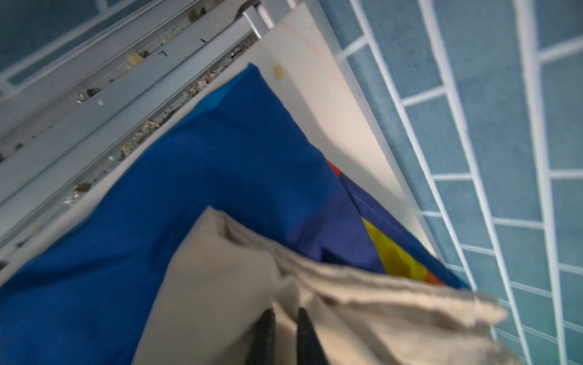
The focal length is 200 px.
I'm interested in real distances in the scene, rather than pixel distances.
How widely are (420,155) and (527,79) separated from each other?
0.296 feet

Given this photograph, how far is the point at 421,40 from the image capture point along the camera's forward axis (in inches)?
6.02

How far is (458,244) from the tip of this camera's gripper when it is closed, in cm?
28.8

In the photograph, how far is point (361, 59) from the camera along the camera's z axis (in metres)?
0.186

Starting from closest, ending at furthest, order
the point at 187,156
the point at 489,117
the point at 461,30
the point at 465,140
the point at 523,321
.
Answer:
1. the point at 187,156
2. the point at 461,30
3. the point at 489,117
4. the point at 465,140
5. the point at 523,321

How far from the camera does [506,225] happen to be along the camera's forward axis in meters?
0.207

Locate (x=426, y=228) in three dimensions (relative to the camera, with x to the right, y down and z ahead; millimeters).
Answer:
(192, 40, 276)

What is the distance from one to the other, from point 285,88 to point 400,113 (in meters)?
0.128

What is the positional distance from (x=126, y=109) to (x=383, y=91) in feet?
0.683

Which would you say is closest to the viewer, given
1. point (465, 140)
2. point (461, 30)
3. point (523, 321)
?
point (461, 30)

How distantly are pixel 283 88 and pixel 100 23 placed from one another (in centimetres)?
11.2

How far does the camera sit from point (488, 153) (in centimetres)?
17.4

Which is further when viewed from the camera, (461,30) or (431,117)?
(431,117)

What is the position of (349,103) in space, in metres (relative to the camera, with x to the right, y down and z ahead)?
(0.056, -0.075, 0.176)

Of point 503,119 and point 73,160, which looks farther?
point 503,119

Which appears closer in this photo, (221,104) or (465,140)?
(221,104)

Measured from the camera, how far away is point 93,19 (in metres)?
0.116

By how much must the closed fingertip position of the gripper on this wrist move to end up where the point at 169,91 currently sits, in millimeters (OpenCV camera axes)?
(-74, -114, 38)

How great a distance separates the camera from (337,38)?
0.607ft

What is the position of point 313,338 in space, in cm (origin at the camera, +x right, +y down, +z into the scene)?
(1.0, 4.6, 7.2)

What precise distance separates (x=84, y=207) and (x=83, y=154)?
0.039 metres

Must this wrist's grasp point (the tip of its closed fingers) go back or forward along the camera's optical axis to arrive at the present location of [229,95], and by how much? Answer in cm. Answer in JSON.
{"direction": "forward", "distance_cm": 2.5}

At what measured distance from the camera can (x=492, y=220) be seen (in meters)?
0.214

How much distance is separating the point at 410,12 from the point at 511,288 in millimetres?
318

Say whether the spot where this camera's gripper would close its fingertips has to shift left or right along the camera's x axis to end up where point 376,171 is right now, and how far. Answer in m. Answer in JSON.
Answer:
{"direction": "right", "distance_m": 0.092}

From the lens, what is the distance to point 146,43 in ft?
0.447

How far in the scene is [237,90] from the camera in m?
0.121
